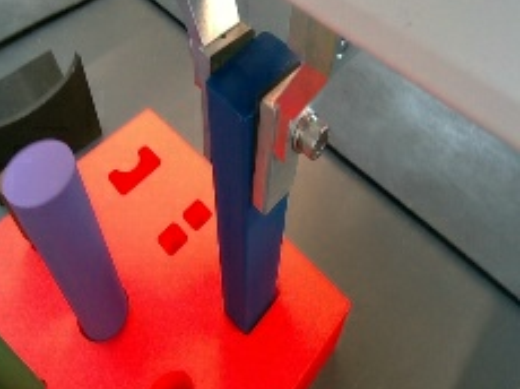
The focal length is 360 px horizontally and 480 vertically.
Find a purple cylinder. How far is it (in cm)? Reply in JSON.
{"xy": [44, 191], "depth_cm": 15.5}
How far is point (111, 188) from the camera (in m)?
0.293
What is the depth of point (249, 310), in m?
0.207
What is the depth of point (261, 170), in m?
0.130
